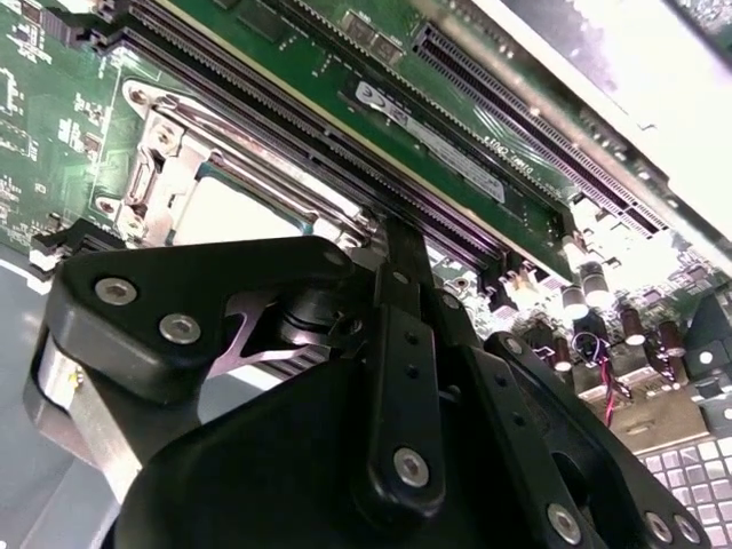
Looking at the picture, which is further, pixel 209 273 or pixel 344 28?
pixel 344 28

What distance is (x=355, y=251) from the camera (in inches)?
5.24

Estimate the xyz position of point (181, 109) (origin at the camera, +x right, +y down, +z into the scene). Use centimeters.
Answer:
(-5.6, -4.9, 13.8)

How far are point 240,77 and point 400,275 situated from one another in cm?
7.1

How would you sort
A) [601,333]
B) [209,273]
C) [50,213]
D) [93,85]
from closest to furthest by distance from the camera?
[209,273] < [93,85] < [601,333] < [50,213]

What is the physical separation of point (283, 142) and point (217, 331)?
8.0 centimetres

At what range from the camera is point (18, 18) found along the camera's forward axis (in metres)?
0.129

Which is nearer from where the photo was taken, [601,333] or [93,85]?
[93,85]

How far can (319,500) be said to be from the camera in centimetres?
6.2

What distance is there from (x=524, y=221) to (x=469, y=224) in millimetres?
26

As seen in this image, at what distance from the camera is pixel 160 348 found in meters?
0.069

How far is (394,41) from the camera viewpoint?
11.6cm

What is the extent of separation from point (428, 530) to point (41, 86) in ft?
0.553

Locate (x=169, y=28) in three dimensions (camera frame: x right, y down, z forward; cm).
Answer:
(-5.2, -6.5, 11.9)

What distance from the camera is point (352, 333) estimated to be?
0.346 feet

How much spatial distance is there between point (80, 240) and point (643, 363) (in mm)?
226

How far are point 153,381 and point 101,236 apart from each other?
0.145 meters

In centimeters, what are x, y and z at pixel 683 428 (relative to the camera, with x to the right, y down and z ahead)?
(11.3, 5.6, 15.8)

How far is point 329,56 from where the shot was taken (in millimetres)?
111

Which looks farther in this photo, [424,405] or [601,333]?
[601,333]

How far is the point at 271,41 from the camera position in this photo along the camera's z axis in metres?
0.100

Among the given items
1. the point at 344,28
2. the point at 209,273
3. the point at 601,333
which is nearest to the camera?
the point at 209,273

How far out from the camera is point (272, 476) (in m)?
0.062
